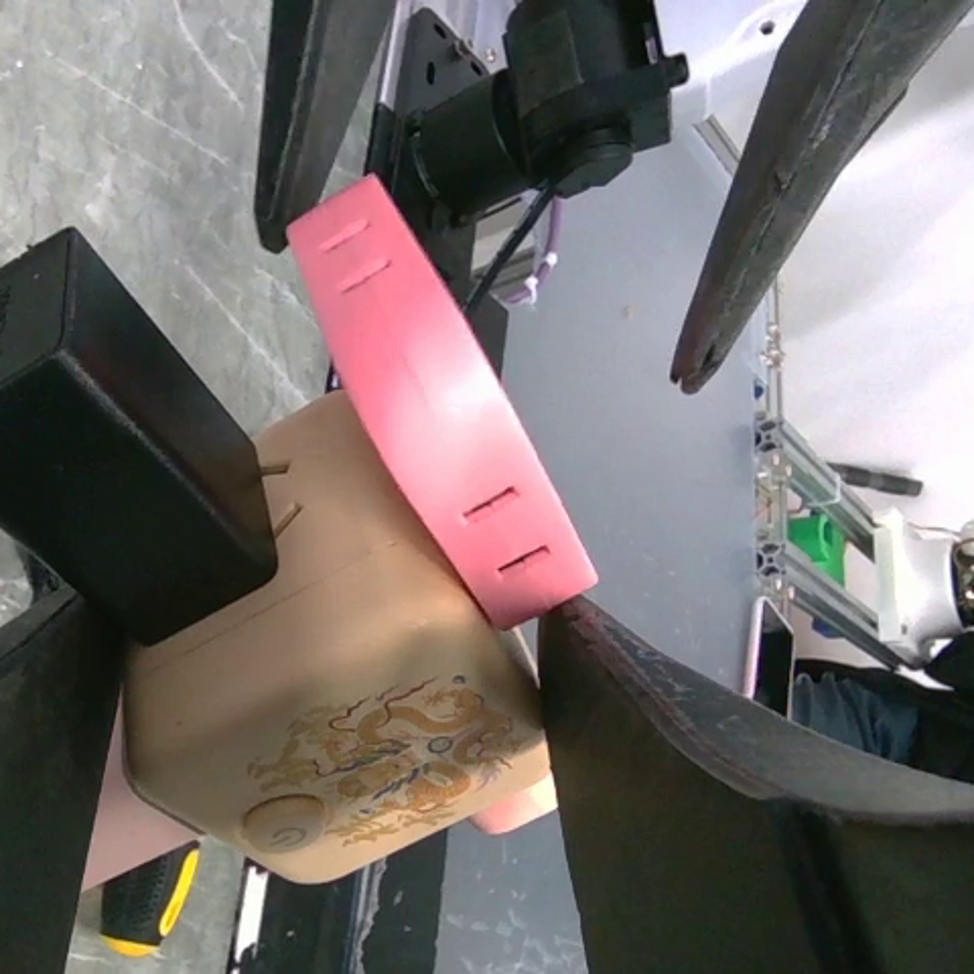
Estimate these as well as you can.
1. If you stood in front of the camera, facing it, which way, left or right, would you turn your head to look straight at the beige cube socket?
right
2. Would a line sliding down from the top of the photo reach the beige cube socket before the pink socket block near <421, 380>?
no
3. Looking from the bottom of the picture upward, is the pink socket block near <421, 380> seen earlier than the beige cube socket?
no
